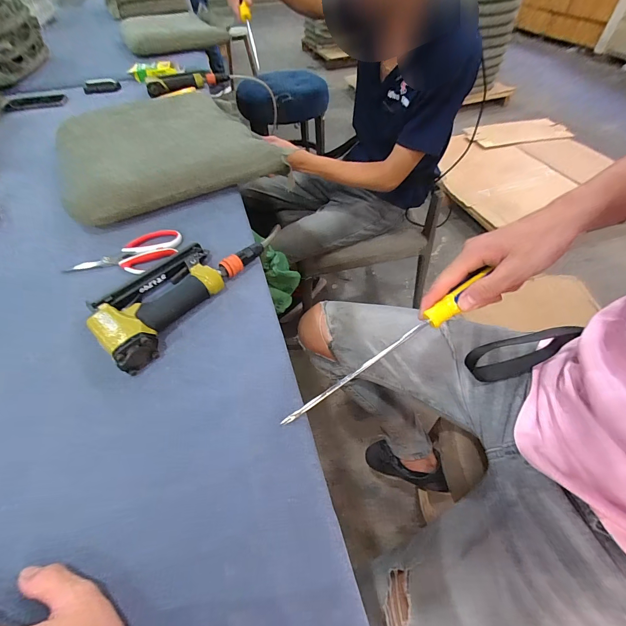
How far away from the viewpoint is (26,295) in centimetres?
49.5

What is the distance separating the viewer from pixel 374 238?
1.02 m

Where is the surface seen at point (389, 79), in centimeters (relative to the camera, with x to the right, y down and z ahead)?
(17.6, -53.8, 75.0)

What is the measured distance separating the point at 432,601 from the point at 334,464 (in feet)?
2.18

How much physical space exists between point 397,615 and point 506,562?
0.477 feet

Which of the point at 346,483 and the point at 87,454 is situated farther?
the point at 346,483

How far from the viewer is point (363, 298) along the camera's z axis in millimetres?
1512

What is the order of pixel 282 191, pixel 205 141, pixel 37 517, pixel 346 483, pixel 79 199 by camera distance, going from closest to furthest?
pixel 37 517 < pixel 79 199 < pixel 205 141 < pixel 346 483 < pixel 282 191

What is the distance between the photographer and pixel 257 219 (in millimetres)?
1146

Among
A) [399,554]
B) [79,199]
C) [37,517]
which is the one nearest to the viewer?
[37,517]

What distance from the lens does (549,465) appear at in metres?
0.35

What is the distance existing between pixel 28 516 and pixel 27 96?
1334mm

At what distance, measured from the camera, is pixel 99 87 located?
107.3 cm

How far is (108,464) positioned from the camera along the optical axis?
33.5cm

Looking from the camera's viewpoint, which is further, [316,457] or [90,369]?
[90,369]

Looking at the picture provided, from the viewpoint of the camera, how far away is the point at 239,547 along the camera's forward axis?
0.946 feet

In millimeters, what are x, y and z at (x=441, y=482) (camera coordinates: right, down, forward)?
(280, 370, 710)

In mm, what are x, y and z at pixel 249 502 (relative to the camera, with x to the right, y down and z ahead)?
(-61, 181, 311)

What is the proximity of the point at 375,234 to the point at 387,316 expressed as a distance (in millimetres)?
548

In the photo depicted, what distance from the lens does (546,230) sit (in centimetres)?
30.6

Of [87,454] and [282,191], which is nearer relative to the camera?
[87,454]

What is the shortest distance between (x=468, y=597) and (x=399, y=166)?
0.81 m

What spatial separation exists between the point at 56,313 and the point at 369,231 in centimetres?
80.0
